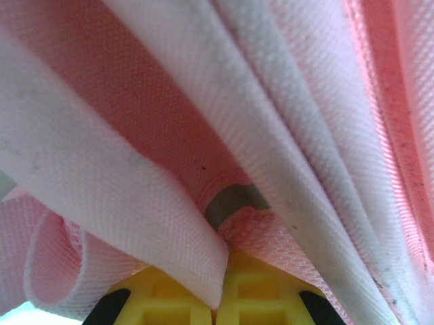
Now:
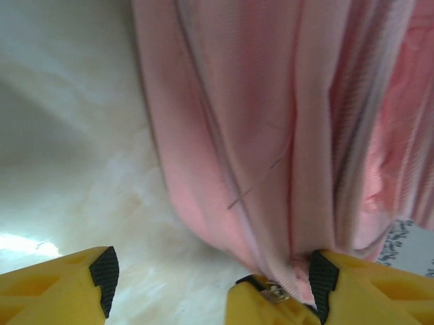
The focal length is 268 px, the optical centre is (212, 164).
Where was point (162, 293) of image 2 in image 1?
out of view
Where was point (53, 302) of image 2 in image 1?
on the gripper
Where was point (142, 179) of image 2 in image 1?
out of view
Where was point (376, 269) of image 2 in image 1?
on the gripper
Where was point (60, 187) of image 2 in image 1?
out of view
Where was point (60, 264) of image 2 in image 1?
on the gripper
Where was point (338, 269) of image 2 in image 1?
on the gripper
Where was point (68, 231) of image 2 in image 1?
out of view
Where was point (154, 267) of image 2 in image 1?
out of view
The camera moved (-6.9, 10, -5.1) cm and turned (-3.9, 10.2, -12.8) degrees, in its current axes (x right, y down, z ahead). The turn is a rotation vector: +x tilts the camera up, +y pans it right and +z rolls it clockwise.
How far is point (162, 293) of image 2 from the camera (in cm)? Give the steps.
In image 1: out of view, so can't triangulate
Depth by eye: about 19.4 cm
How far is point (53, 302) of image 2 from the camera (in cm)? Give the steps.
In image 1: it moves with the camera, so can't triangulate
Depth by eye: about 5.9 cm
